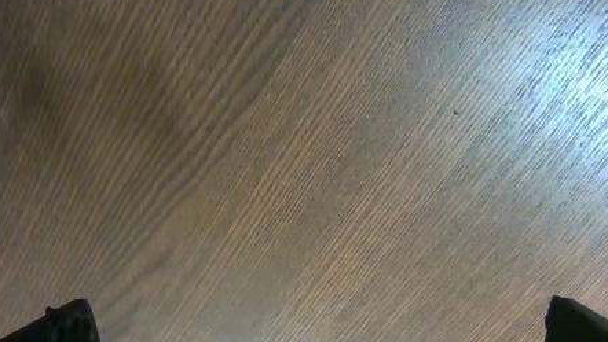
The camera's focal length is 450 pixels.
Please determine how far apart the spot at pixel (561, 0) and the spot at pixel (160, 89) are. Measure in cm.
About 18.3 cm, straight-line.
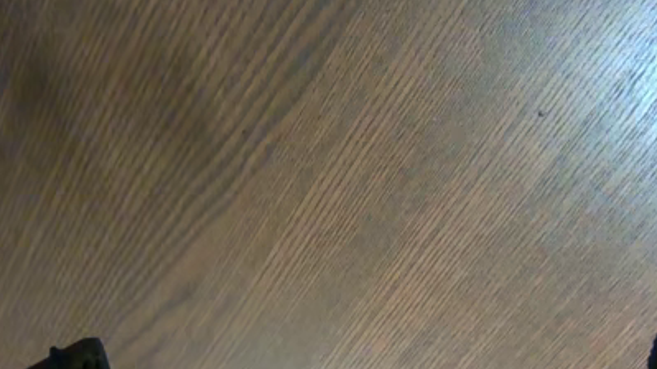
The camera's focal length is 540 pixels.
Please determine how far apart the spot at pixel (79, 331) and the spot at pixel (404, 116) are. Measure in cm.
About 17.2 cm, straight-line.
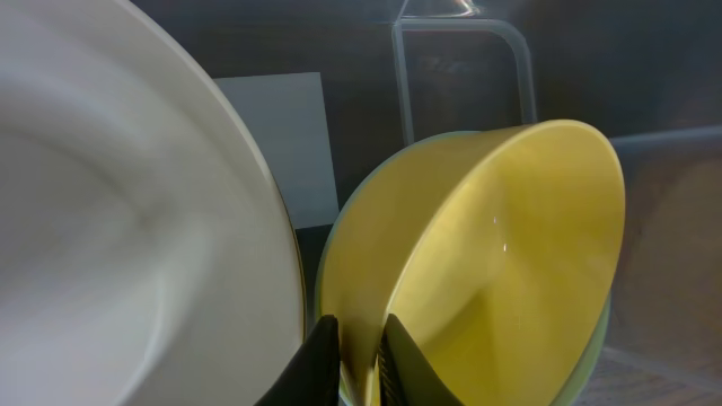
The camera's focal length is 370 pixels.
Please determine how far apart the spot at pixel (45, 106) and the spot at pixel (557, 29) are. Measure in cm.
About 24.6 cm, straight-line.
